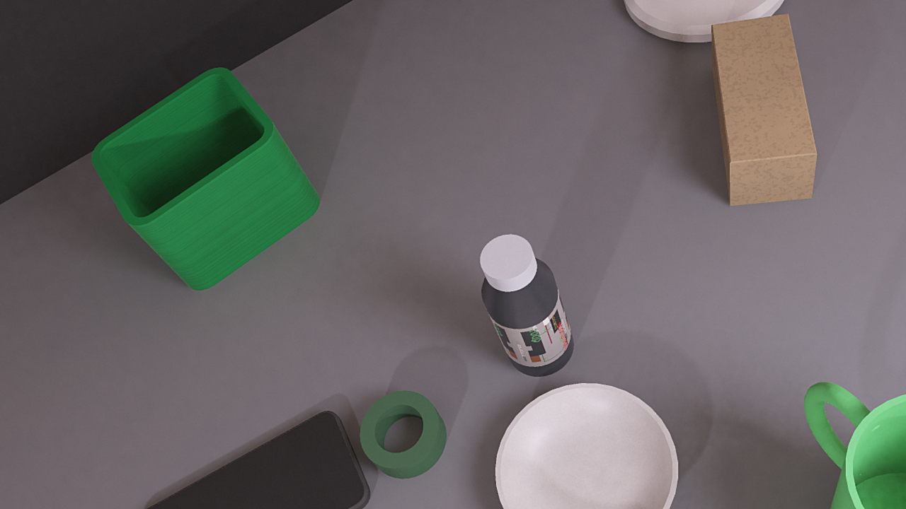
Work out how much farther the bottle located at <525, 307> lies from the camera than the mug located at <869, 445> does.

7.1 cm

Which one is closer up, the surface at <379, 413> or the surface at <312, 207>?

the surface at <379, 413>

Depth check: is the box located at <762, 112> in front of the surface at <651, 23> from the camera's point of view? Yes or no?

yes

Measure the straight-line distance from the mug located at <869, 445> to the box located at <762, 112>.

23.8 cm

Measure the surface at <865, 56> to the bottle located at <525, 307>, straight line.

34.2 cm

